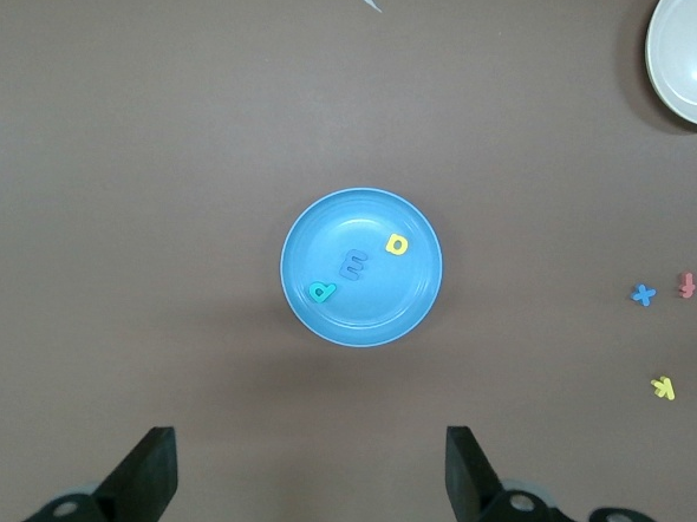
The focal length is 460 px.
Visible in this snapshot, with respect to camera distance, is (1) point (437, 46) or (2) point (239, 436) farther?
(2) point (239, 436)

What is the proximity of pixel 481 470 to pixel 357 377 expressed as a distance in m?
0.49

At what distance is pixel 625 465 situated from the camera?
638 millimetres

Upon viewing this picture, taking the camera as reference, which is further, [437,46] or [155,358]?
[155,358]

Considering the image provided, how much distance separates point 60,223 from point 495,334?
57.3cm

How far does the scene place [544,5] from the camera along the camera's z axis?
549 millimetres

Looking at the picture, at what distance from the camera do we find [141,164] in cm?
55.6

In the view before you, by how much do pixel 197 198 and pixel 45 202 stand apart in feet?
0.62

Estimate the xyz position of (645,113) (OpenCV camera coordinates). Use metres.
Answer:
(0.370, -0.183, 0.572)

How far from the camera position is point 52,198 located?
1.830 feet

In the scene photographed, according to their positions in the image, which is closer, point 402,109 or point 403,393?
point 402,109

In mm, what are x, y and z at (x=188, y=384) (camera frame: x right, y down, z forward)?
(-211, 163, 597)

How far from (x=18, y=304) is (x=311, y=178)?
40.8cm

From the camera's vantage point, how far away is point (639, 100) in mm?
570

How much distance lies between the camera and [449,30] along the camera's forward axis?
0.55 m

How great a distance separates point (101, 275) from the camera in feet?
1.88

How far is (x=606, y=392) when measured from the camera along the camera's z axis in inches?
24.47

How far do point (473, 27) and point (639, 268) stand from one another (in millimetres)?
374

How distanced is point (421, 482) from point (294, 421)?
196 mm

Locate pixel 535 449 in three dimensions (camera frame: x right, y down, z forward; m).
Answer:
(0.258, 0.260, 0.629)

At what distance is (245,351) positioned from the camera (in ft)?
1.95
